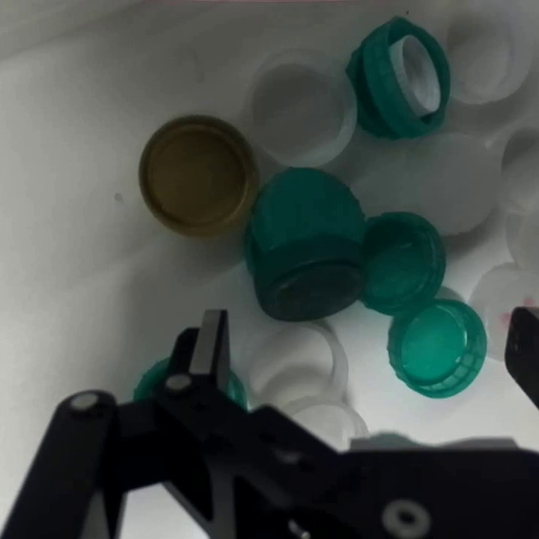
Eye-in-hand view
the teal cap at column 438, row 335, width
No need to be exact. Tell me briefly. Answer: The teal cap at column 438, row 335: about 41 millimetres.
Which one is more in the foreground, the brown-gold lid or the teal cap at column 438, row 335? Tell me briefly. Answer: The brown-gold lid is the nearer one.
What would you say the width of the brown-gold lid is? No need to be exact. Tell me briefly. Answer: I'd estimate 40 millimetres.
